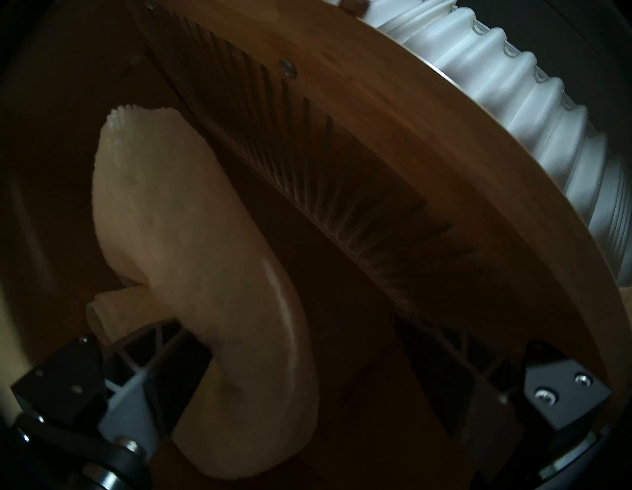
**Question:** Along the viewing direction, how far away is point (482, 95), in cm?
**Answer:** 105.7 centimeters.

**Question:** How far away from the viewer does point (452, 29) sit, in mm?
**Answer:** 1144 millimeters.

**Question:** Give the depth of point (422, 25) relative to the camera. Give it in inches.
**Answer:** 45.2 inches.

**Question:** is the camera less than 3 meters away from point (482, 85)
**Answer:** Yes.

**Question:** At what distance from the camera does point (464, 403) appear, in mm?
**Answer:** 62 millimeters.

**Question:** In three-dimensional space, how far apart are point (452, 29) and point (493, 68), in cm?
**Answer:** 35.7 centimeters.

